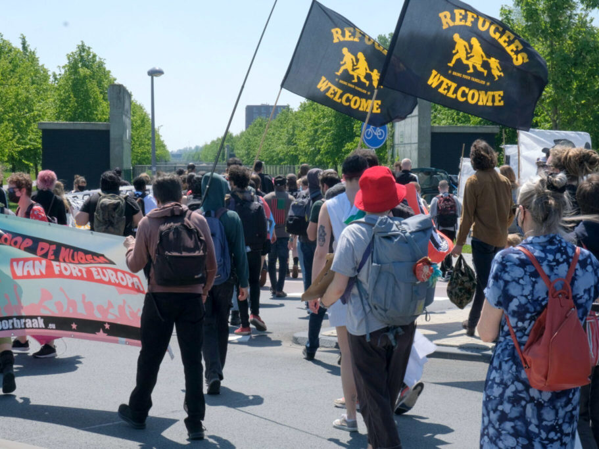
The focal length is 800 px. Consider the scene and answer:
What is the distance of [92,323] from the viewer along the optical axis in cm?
647

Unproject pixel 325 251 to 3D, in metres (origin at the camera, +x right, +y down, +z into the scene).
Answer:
(0.20, 0.20, 5.97)

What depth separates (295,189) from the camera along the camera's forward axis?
570 inches

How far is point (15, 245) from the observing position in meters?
6.61

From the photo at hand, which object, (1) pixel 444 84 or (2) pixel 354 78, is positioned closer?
(1) pixel 444 84

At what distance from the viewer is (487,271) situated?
8092mm

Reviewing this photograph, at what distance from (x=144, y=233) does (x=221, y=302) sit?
158 centimetres

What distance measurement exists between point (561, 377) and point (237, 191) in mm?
6059

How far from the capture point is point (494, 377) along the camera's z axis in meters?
3.50

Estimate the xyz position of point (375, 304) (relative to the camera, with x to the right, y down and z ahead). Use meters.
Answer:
(0.41, 0.43, 4.38)

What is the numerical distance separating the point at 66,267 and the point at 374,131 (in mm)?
8488

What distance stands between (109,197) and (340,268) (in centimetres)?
384

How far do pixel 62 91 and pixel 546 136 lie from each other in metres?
50.2

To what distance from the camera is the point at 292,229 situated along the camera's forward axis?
10.4m

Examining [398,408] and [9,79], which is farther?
[9,79]

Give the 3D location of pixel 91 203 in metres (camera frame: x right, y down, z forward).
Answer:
(-1.99, -0.20, 7.71)

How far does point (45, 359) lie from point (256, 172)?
6541 mm

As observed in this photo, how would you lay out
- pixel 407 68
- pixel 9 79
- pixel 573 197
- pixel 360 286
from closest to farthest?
pixel 360 286 < pixel 573 197 < pixel 407 68 < pixel 9 79

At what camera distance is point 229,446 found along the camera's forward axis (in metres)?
5.34

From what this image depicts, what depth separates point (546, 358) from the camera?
129 inches

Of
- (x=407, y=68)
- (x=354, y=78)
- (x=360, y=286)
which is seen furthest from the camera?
(x=354, y=78)

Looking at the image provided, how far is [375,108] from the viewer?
10651 mm

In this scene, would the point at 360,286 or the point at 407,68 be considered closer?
the point at 360,286
